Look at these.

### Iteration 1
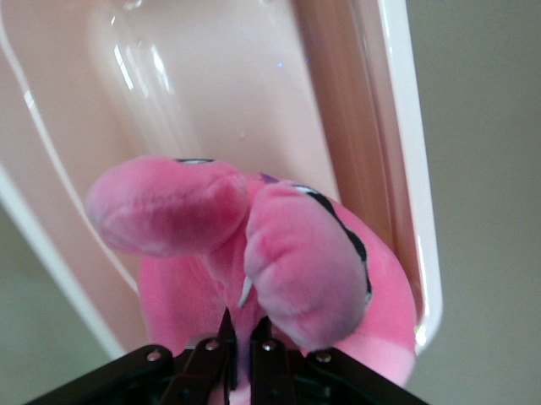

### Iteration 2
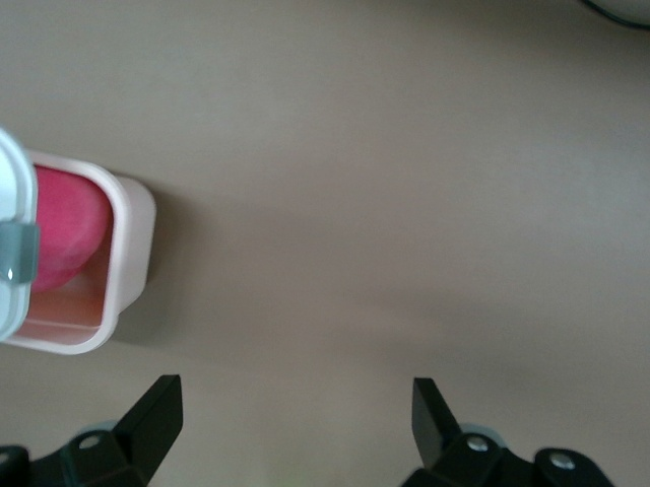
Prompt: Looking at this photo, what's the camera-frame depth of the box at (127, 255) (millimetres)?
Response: 484mm

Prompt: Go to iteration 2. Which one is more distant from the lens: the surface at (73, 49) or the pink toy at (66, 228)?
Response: the surface at (73, 49)

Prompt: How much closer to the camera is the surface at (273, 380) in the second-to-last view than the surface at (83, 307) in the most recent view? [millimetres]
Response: 457mm

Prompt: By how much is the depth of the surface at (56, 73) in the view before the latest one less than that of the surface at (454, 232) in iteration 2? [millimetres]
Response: 347mm

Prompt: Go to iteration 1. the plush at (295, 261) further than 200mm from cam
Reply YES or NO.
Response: NO

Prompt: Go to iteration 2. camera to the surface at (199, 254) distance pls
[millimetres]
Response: 605mm

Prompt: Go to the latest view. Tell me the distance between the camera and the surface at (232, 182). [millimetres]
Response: 586mm

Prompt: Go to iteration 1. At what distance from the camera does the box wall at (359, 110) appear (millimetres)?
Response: 284mm

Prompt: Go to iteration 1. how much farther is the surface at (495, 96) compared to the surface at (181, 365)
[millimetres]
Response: 174mm

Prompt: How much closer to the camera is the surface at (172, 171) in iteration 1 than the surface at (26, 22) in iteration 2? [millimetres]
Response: 424mm

